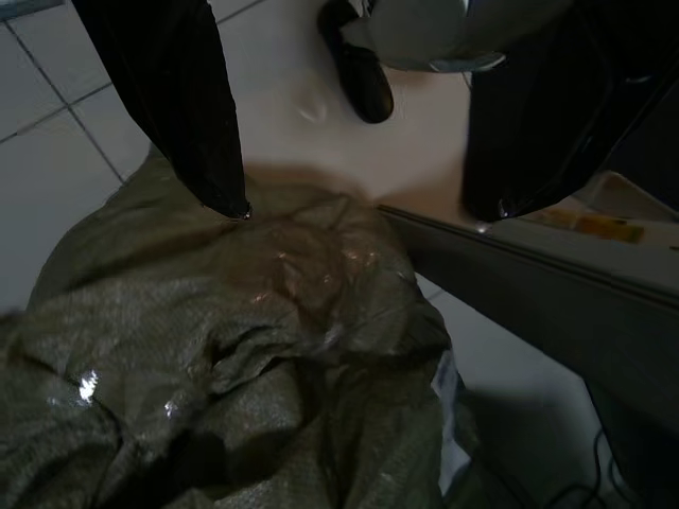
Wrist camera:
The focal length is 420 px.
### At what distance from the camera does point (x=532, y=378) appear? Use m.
About 0.875 m from the camera.

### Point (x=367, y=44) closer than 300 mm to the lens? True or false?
false

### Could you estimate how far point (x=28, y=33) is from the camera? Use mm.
Close to 572 mm.

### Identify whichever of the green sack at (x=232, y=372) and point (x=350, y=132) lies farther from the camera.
My answer is point (x=350, y=132).

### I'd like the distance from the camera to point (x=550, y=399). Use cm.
Point (x=550, y=399) sits about 90.0 cm away.

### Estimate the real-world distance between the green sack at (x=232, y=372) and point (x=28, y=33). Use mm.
It comes to 597 mm.

